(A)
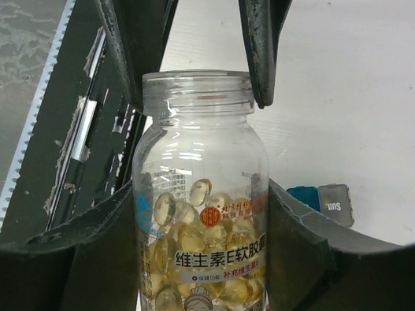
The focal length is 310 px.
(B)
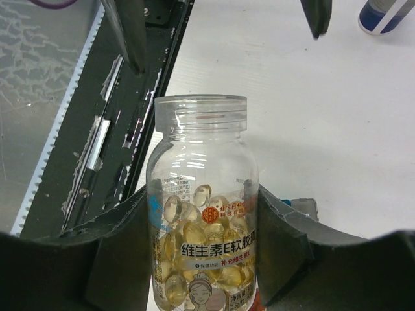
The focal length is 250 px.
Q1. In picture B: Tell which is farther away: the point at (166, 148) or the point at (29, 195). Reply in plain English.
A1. The more distant is the point at (29, 195).

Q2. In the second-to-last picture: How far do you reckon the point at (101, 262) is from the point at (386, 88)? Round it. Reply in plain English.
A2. Somewhere around 33 centimeters.

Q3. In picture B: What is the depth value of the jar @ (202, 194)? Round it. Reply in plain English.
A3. Around 9 centimeters.

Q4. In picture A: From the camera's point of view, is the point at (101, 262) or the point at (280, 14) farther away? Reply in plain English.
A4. the point at (280, 14)

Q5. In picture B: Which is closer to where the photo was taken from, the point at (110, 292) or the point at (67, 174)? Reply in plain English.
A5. Should be the point at (110, 292).

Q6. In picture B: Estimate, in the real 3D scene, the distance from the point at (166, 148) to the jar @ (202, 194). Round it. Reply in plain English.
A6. That's roughly 2 centimeters.

